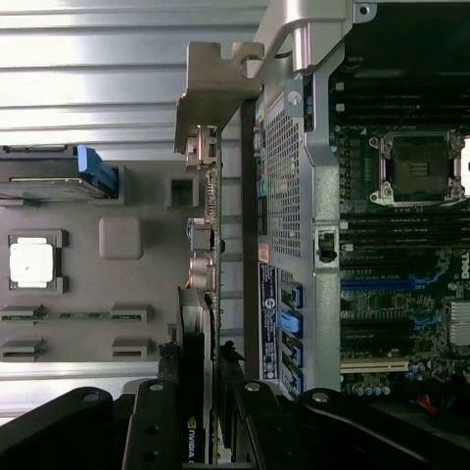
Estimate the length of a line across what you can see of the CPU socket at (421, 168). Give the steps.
Physical span ≈ 8.2 cm
Opposite edges: (379, 170), (460, 167)
Span in the image = √((460 - 379)² + (170 - 167)²) = 81 px
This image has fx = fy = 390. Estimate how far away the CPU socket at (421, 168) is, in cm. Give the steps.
Depth = focal length × physical span / span in the image = 390 × 8.2 / 81 = 39.5 cm
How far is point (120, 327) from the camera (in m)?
0.398
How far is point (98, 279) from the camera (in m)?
0.400
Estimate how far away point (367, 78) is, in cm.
38.1
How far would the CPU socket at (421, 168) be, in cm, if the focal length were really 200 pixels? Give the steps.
Depth = focal length × physical span / span in the image = 200 × 8.2 / 81 = 20.2 cm
